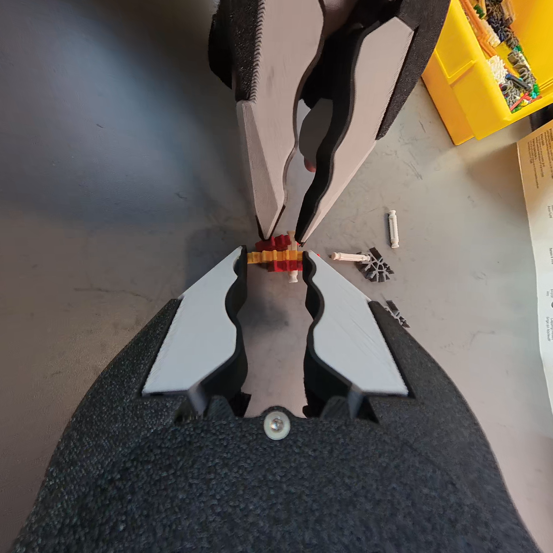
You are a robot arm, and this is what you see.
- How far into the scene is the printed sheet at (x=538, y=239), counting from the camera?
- 28.9 centimetres
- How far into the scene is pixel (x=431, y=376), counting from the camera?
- 6.6 centimetres
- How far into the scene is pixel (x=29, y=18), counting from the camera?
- 12.8 centimetres
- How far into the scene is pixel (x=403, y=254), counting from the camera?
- 21.0 centimetres
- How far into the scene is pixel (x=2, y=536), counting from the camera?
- 9.8 centimetres
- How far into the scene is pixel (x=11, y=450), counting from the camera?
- 10.3 centimetres
